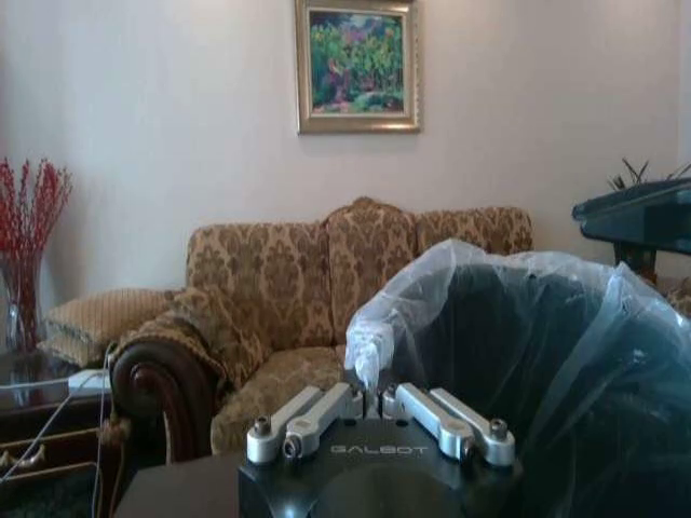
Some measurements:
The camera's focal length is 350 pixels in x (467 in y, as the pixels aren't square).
Which is closer to where the photo was taken from, the surface at x=477, y=86 or the surface at x=347, y=310? -> Should be the surface at x=347, y=310.
The surface at x=43, y=46 and the surface at x=24, y=451: which of them is farther from the lens? -> I'd go with the surface at x=43, y=46.
How much farther than the surface at x=59, y=468 is the surface at x=530, y=26 from the camera, in cm? -> The surface at x=530, y=26 is 124 cm farther back.
Is the gap between the camera and the surface at x=332, y=373 smaller than 300 cm? Yes or no? -> yes
Estimate the distance that separates the surface at x=477, y=86 and the surface at x=24, y=451. Give it in cm. -> Best guess: 275 cm.
